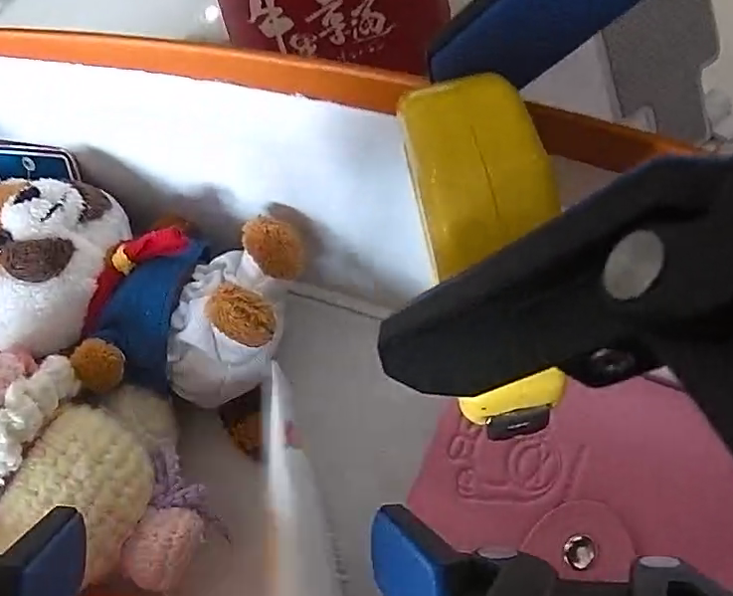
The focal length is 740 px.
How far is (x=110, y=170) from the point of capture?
0.204 m

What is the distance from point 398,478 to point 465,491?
2.6 cm

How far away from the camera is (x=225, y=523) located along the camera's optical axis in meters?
0.193

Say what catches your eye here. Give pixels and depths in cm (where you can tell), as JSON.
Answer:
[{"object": "pink wallet", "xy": [580, 477], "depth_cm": 17.6}, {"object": "crochet bunny", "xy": [53, 457]}, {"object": "orange-rimmed white box", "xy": [132, 44]}, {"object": "white cream tube", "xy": [311, 556]}, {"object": "sailor-suited plush", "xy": [43, 268]}, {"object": "yellow tape measure", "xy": [480, 188]}]

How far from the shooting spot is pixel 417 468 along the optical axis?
0.646 feet

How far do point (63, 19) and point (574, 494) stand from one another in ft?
1.028

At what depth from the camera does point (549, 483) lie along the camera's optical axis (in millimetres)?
175

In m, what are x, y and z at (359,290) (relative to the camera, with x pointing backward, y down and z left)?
(-0.214, -0.002, 0.002)

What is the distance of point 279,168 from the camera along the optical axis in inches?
7.03

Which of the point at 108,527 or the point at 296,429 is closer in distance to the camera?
the point at 108,527

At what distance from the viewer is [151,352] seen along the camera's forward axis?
0.185m

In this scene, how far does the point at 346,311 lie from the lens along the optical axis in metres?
0.218

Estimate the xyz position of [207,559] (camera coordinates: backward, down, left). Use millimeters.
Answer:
(-188, 71, 42)

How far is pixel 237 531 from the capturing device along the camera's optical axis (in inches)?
7.54

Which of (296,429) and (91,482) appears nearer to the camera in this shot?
(91,482)

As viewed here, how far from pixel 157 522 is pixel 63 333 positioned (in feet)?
0.181

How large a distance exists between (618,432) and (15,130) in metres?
0.191
